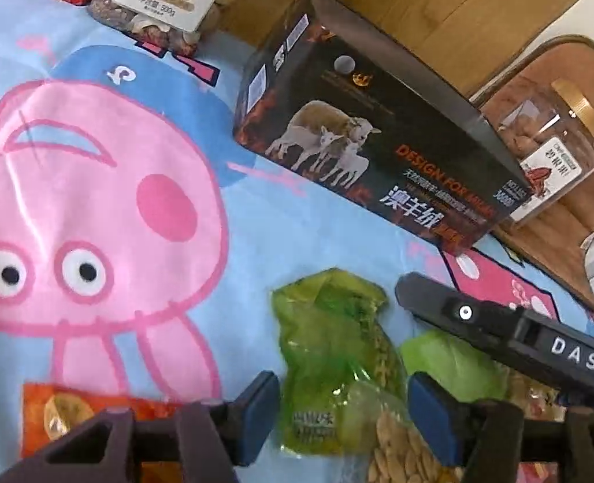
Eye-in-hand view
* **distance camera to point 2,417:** 9.5cm
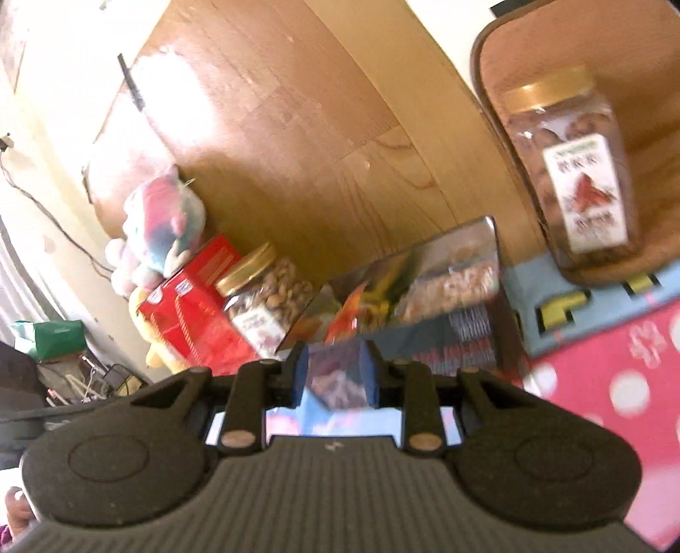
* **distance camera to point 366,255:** 36.6cm
